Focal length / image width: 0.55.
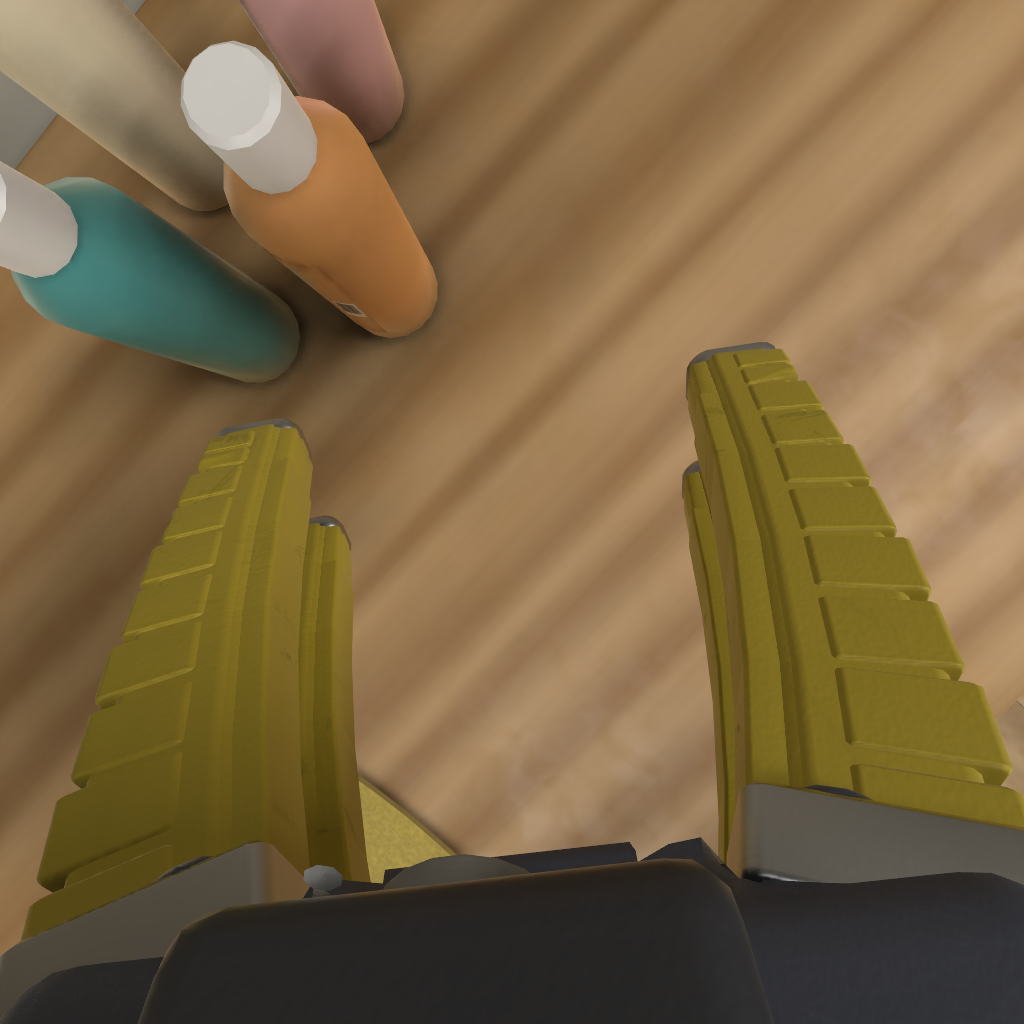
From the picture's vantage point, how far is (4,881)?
1.153 feet

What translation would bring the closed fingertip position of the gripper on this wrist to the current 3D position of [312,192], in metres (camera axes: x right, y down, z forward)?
(-0.059, -0.087, 0.033)

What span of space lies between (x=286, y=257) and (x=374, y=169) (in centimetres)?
4.1

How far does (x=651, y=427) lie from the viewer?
31.4cm

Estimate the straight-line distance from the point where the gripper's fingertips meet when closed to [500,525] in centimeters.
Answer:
17.7

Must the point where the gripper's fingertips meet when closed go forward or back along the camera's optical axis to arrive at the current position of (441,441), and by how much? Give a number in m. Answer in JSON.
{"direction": "forward", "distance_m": 0.174}

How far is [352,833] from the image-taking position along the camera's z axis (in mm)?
96

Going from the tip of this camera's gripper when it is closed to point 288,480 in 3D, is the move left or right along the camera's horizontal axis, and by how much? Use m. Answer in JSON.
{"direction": "left", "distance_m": 0.043}

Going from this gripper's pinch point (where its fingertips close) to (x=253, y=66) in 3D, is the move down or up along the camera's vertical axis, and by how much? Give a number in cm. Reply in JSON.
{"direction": "up", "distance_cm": 10.2}

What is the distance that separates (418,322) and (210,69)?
15.9 centimetres

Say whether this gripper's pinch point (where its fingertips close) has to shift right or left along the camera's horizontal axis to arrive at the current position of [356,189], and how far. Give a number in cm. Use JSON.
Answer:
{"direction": "left", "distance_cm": 4.8}

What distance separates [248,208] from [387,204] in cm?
4.8

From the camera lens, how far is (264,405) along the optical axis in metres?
0.324

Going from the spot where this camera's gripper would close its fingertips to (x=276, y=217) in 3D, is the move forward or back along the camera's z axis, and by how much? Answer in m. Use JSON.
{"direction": "forward", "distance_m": 0.038}

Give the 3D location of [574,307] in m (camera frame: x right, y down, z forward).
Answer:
(0.033, -0.109, 0.312)

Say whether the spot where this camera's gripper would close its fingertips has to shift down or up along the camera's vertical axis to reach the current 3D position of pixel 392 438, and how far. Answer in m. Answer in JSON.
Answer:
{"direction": "up", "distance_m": 0.030}

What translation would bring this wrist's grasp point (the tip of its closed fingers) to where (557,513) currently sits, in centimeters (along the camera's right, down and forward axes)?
(2.7, 1.1, 17.4)

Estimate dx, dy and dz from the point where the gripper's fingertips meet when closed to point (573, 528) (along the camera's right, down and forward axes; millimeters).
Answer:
(36, 20, 174)

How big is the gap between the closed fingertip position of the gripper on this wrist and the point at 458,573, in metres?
0.186

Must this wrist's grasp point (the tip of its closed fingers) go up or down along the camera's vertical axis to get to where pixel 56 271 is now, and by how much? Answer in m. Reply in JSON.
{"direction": "up", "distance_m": 0.063}
